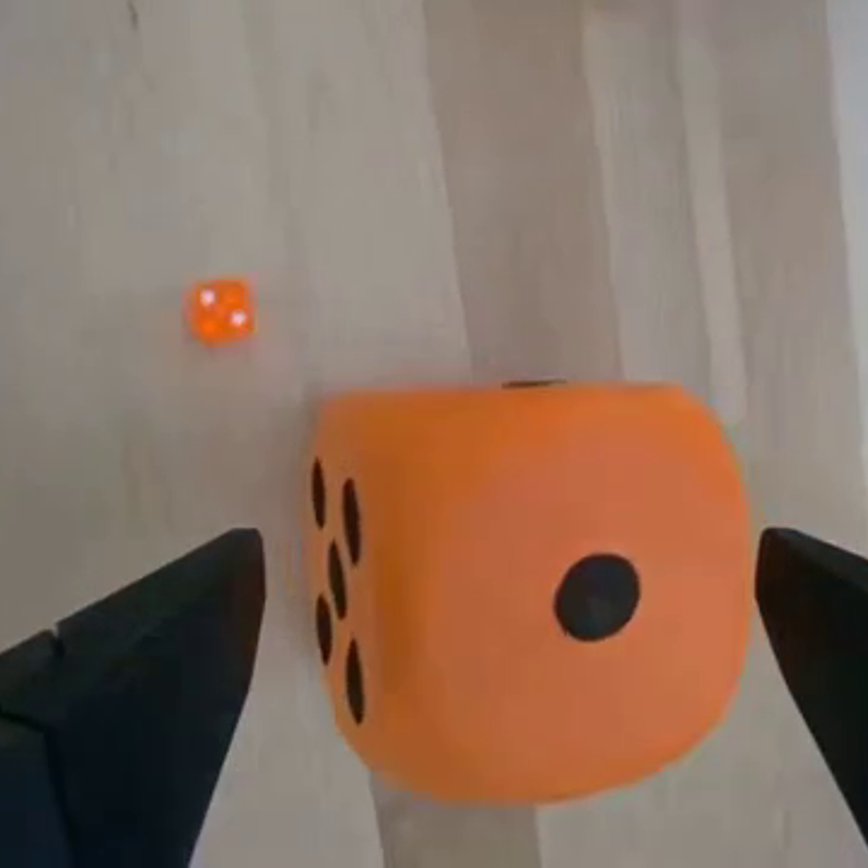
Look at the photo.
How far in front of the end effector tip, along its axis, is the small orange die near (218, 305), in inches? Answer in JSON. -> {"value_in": 3.9}
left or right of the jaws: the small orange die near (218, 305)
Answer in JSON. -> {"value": "left"}
